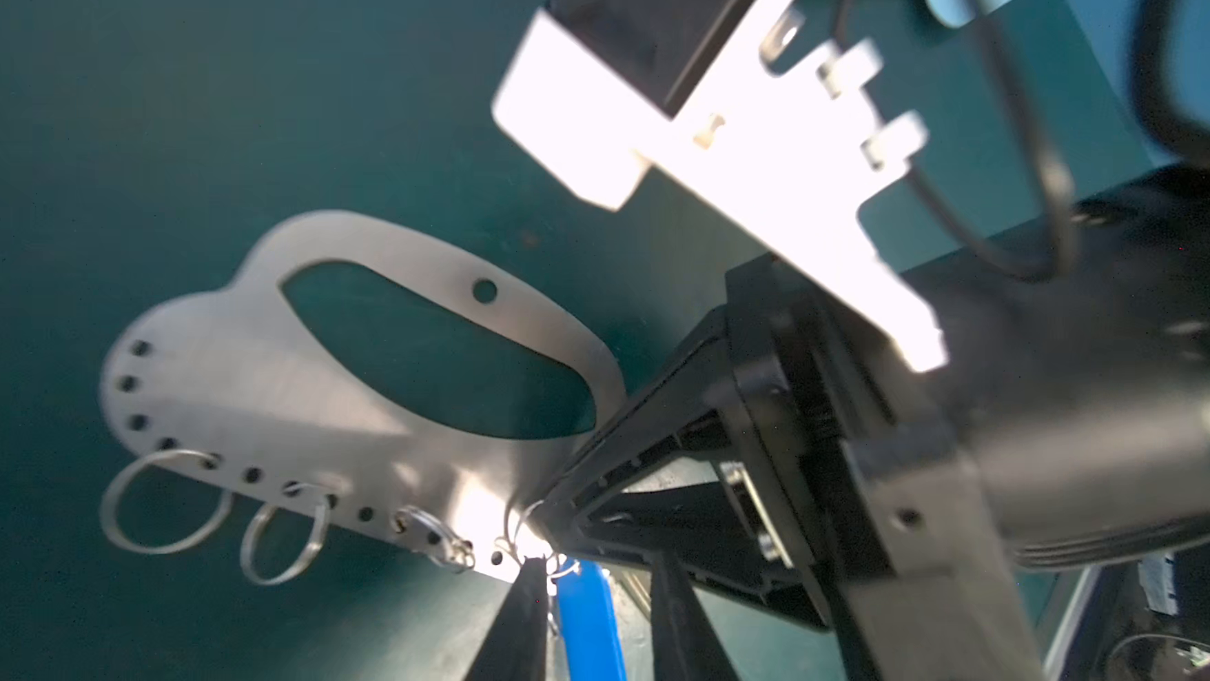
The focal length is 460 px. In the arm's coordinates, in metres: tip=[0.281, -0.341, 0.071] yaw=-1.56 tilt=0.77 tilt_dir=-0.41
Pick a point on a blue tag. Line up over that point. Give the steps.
Blue tag: at (588, 621)
Going straight down, the gripper lands at: (526, 525)
Gap right in the picture ≈ 0.015 m
Gap up in the picture ≈ -0.023 m
Picture right, in the arm's axes = (cos(yaw), sin(yaw)) = (cos(-1.56), sin(-1.56)) = (0.011, -1.000)
Picture up, in the arm's axes = (-sin(yaw), cos(yaw)) = (1.000, 0.011)
Move = gap right * picture right + gap up * picture up = 0.015 * (0.011, -1.000) + (-0.023) * (1.000, 0.011) = (-0.023, -0.015) m
New position = tip + move = (0.281, -0.341) + (-0.023, -0.015) = (0.258, -0.356) m
Length of the move = sqrt((-0.023)^2 + (-0.015)^2) = 0.027 m
Lined up before moving (within 0.02 m)? 0.027 >= 0.02, so no
